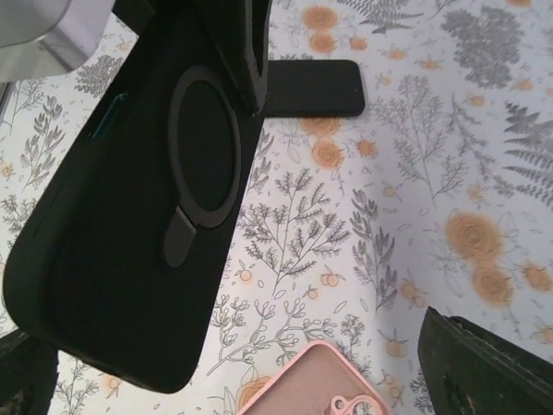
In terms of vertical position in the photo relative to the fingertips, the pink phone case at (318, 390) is further down.
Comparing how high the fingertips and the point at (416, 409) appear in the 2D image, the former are higher.
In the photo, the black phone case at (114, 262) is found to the left of the gripper.
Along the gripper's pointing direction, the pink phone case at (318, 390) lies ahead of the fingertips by 0.126 m.
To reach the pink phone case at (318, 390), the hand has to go right.
